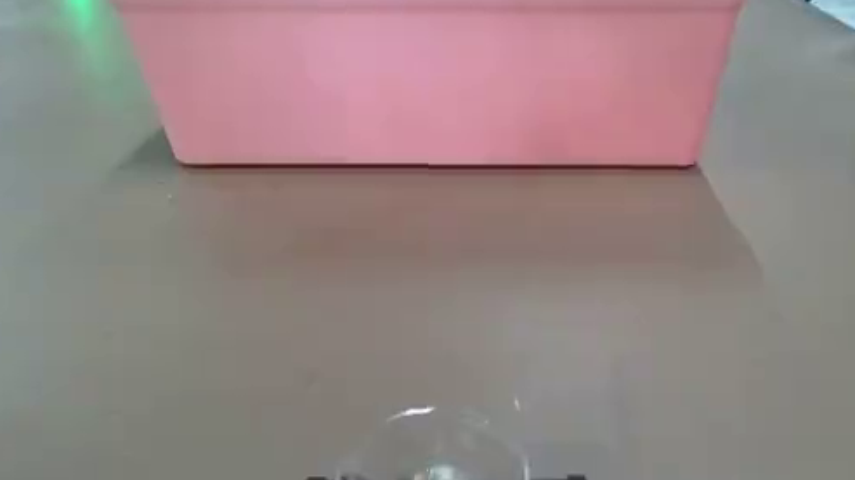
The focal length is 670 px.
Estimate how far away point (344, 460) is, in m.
0.20
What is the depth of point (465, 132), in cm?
36.6
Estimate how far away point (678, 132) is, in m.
0.36
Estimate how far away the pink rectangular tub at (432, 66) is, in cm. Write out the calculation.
Real size ≈ 30.1 cm
Edge pixels: (132, 43), (728, 45)
Apparent size = √((728 − 132)² + (45 − 43)²) = 596 px
Distance from the camera = focal length × real size / apparent size = 670 × 30.1 / 596 = 33.8 cm
